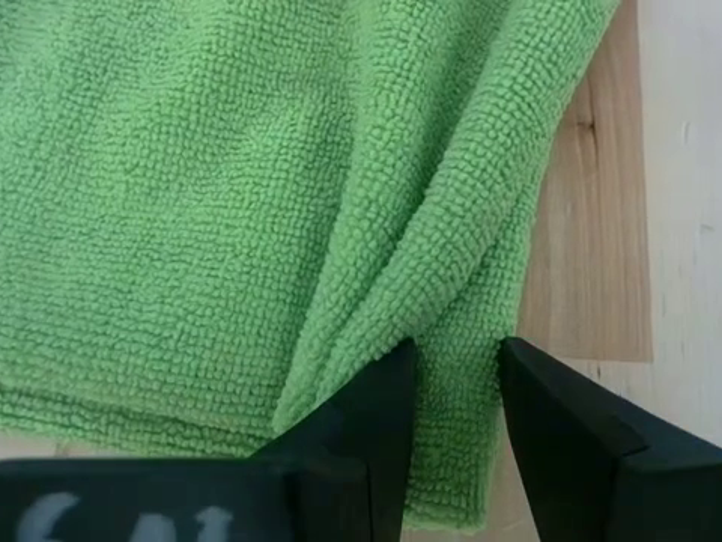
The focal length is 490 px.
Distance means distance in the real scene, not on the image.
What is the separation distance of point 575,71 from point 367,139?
54 millimetres

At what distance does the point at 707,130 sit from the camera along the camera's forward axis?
0.121 meters

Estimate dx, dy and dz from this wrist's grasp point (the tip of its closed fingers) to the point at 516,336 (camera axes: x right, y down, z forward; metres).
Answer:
(0.017, -0.005, 0.006)

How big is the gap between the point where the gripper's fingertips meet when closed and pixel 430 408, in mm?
12

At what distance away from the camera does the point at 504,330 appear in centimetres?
11.2

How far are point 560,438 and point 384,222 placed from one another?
64 millimetres

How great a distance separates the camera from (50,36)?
139 mm

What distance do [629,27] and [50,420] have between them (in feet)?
0.587

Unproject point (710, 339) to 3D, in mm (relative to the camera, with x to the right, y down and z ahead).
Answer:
(86, 17, 111)

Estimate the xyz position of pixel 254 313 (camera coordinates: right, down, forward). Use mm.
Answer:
(-25, 10, 119)

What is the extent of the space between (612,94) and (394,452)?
0.109m

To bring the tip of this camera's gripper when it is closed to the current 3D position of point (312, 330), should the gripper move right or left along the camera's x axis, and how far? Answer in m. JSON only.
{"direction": "left", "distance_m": 0.032}

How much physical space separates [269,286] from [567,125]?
0.087 m

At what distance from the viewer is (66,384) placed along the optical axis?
0.385 ft

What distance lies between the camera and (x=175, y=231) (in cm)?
12.6

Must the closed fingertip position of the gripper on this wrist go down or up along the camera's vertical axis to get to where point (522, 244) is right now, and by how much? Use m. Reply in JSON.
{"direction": "up", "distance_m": 0.027}

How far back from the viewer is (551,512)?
0.244 feet

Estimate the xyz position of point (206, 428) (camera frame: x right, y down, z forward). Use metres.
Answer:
(-0.036, 0.037, 0.117)

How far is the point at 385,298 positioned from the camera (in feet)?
0.357

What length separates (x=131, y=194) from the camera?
0.129 meters

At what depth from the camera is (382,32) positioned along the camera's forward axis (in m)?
0.127

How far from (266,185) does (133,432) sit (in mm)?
67
